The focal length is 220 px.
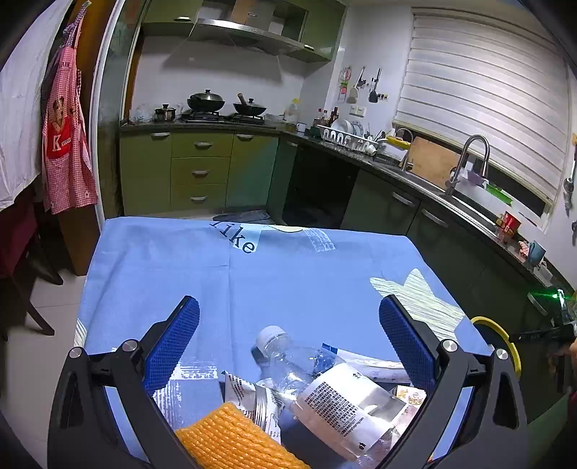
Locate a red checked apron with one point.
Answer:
(65, 144)

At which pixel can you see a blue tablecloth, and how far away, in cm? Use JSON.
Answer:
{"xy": [295, 281], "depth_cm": 32.7}

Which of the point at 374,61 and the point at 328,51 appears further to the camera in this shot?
the point at 328,51

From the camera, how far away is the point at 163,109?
51.85 inches

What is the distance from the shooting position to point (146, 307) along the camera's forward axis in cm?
22.4

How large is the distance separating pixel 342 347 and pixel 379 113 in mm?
1901

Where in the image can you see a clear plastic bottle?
(317, 382)

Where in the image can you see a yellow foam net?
[230,440]

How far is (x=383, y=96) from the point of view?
1.46 meters

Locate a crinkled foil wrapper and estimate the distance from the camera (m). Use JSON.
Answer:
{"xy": [252, 397], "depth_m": 0.152}

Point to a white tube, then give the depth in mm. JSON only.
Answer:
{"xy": [371, 364], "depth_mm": 210}

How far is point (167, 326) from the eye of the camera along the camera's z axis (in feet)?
0.26

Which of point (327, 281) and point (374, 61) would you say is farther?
point (374, 61)

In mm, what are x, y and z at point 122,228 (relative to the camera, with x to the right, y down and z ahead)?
(-287, -18, 311)

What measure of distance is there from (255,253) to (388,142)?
5.398ft

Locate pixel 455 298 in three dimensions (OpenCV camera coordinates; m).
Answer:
(0.749, 0.264, 0.752)

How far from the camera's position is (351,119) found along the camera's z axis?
177.7 cm

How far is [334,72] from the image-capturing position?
172.4 centimetres

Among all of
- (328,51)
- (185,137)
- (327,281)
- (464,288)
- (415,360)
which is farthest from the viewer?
(328,51)

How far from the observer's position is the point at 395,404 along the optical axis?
11.2 cm

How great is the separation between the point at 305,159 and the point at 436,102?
115.0 centimetres

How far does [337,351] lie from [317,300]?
8.6 centimetres

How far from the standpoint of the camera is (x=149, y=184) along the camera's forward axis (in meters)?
1.42
